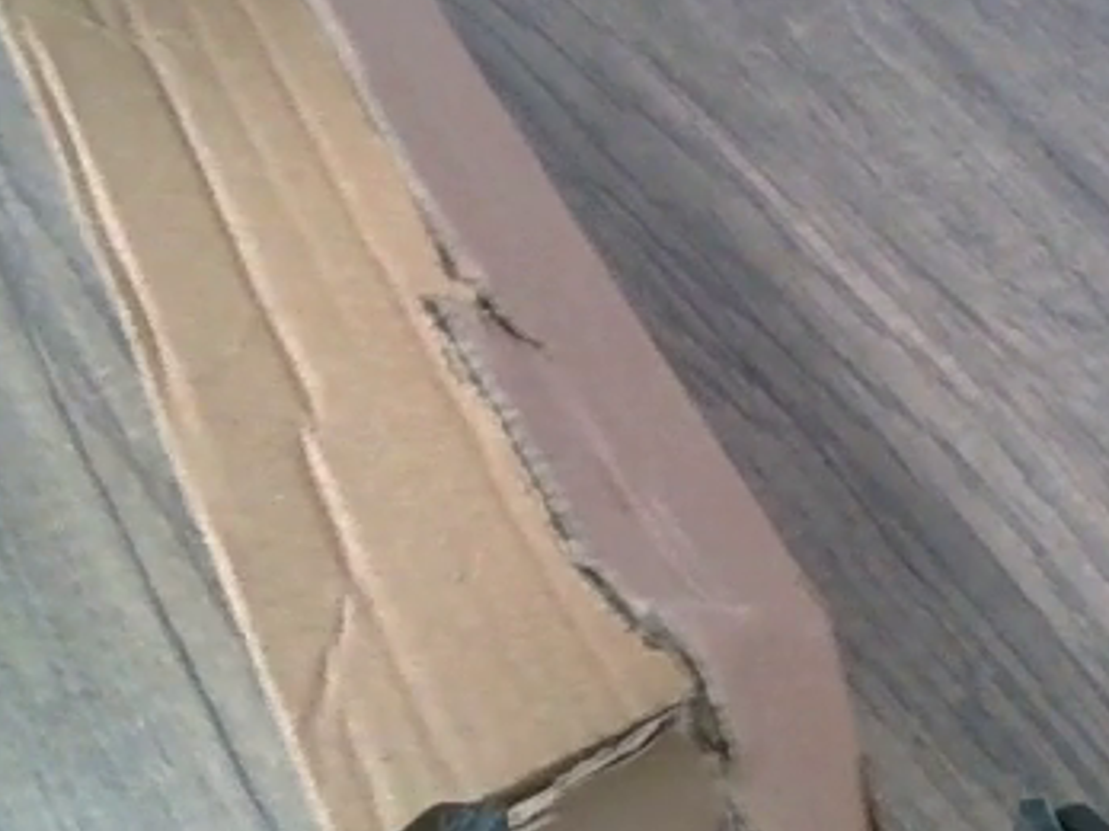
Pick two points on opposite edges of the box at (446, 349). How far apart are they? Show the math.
Actual size ≈ 5.8 cm
Opposite edges: (180, 466), (608, 279)
Size in pixels = √((608 − 180)² + (466 − 279)²) = 467 px
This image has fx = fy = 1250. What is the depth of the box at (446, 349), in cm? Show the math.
Depth = focal length × actual size / size in pixels = 1250 × 5.8 / 467 = 15.5 cm
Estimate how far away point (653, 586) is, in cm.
12.2
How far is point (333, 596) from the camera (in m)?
0.147
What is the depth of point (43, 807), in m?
0.216
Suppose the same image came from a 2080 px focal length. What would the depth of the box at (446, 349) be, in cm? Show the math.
Depth = focal length × actual size / size in pixels = 2080 × 5.8 / 467 = 25.8 cm
